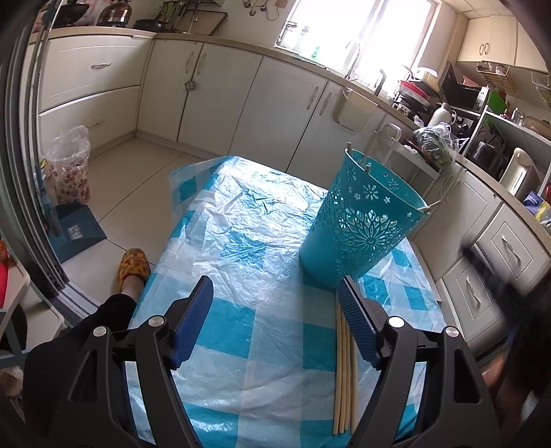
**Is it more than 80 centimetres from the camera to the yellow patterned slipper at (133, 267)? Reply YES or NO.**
NO

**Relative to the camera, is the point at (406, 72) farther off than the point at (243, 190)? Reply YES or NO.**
YES

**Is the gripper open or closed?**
The gripper is open, with a wide gap between its fingers.

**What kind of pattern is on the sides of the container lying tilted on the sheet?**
It has a leafy, flower-like cut-out pattern.

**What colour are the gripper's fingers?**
Black

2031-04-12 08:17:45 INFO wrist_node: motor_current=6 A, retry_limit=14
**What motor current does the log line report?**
The log line reports a motor current of 6 A.

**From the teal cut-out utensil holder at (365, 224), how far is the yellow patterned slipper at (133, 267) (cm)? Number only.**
59.8

